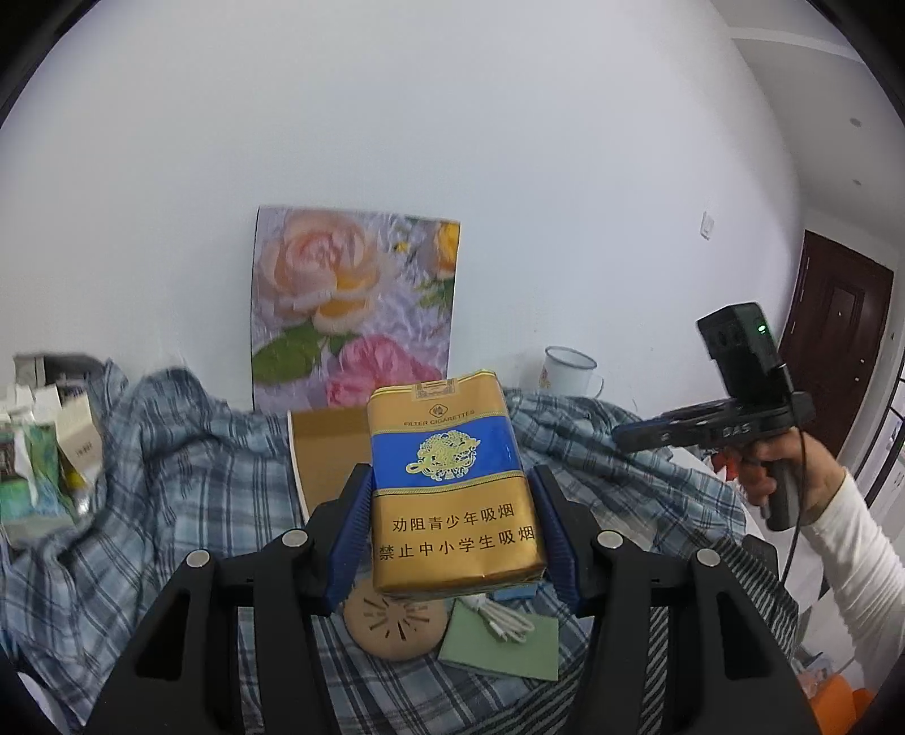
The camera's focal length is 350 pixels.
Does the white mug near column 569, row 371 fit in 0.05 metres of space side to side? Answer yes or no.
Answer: No
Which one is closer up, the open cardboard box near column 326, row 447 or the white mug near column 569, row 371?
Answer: The open cardboard box
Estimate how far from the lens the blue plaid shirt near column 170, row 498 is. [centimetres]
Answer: Approximately 25.6 centimetres
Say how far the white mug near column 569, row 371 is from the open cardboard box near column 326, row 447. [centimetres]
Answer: Approximately 43.0 centimetres
